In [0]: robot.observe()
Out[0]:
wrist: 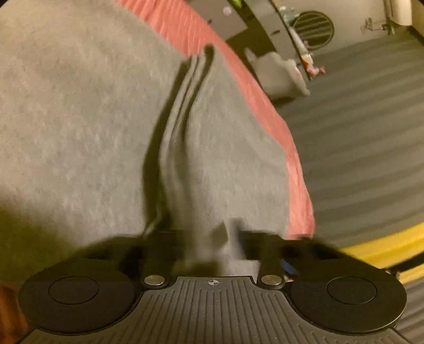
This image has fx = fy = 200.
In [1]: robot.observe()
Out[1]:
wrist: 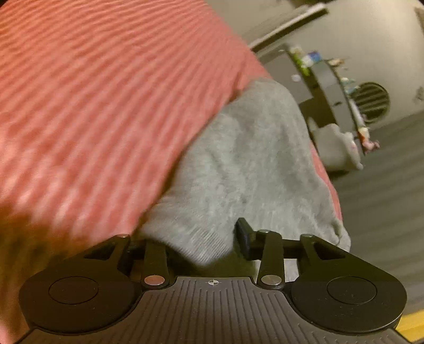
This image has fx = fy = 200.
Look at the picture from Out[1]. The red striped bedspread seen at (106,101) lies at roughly 0.13 metres from the camera.
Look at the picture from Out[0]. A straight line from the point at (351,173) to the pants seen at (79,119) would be 1.40 metres long.
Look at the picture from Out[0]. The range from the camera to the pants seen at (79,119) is 0.09 metres.
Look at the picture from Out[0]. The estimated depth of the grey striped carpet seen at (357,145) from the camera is 1.09 metres.
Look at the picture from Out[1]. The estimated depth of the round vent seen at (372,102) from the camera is 1.28 metres.
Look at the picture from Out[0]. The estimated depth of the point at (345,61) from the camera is 1.34 metres.
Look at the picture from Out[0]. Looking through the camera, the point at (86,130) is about 0.09 metres away.
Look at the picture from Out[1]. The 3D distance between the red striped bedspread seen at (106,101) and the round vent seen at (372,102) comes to 2.03 metres.
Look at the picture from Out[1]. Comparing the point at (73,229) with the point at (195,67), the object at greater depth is the point at (195,67).
